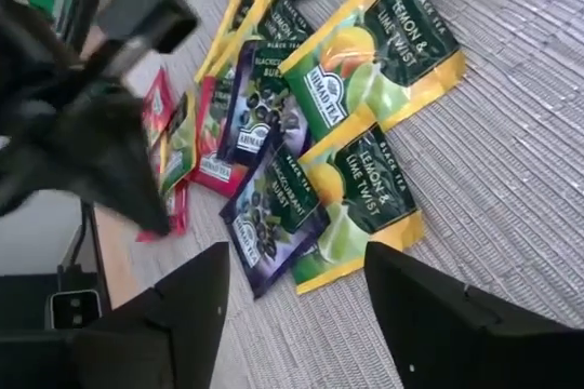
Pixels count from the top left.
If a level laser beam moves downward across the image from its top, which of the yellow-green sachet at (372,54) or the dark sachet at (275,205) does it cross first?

the yellow-green sachet

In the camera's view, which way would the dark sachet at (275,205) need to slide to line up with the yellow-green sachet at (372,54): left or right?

right

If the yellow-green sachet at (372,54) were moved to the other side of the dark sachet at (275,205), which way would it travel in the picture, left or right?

left

